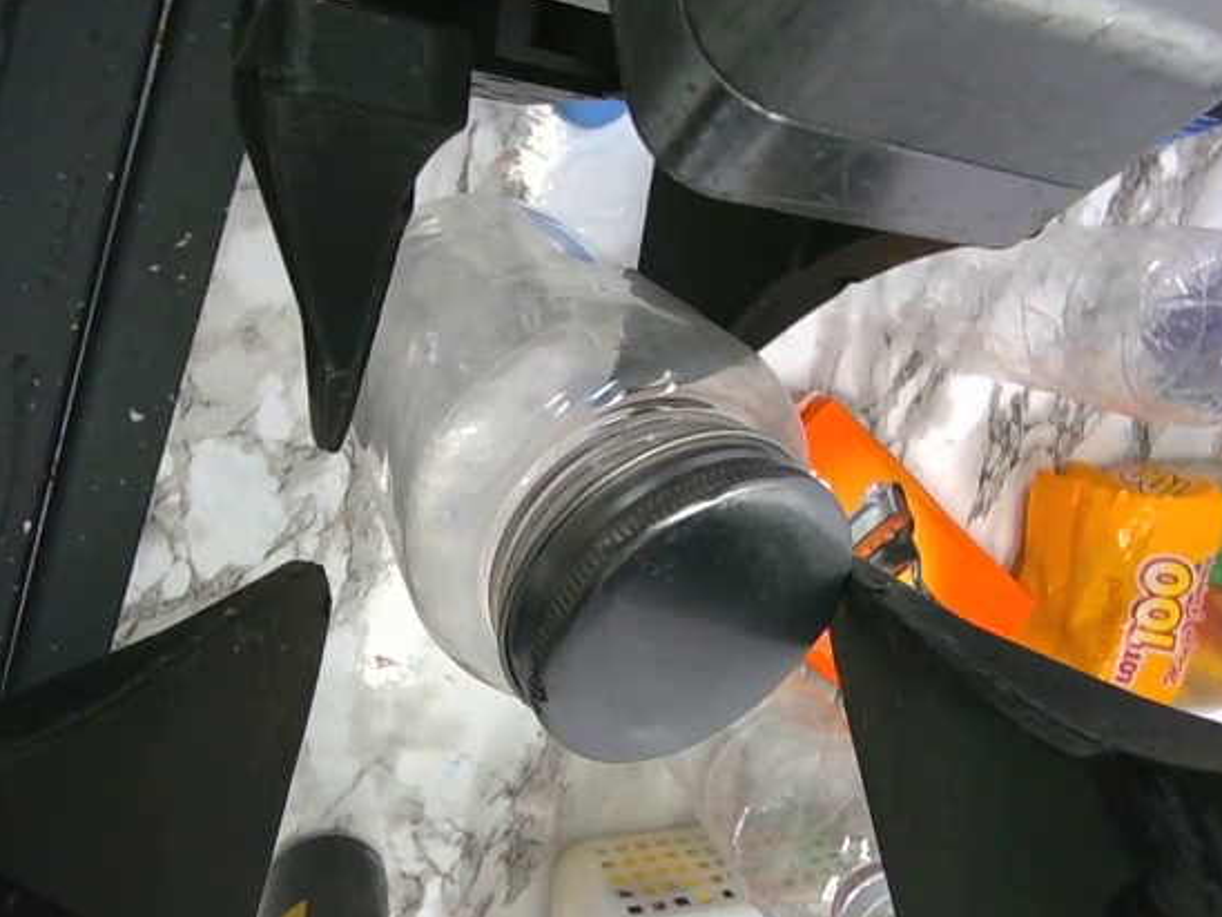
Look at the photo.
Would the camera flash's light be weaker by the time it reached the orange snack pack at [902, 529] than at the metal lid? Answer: yes
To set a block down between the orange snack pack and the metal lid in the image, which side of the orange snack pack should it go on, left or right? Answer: left
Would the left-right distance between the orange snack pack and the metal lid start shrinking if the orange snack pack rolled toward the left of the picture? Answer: yes
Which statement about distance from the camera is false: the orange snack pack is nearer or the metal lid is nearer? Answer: the orange snack pack is nearer
